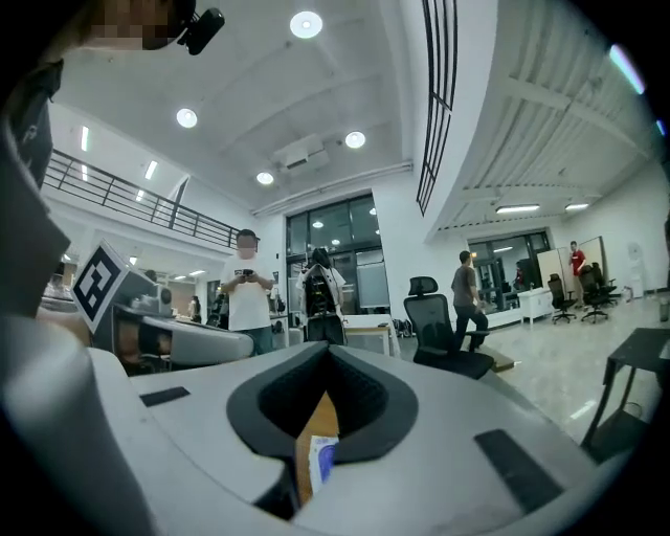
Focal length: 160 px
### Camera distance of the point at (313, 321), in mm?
~1270 mm

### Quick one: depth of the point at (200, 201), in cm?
~370.3 cm

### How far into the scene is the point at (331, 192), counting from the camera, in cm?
~488.0 cm

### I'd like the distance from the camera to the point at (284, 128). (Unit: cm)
~321.9 cm

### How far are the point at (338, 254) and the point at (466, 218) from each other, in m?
~3.585 m

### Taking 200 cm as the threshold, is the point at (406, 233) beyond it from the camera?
Yes

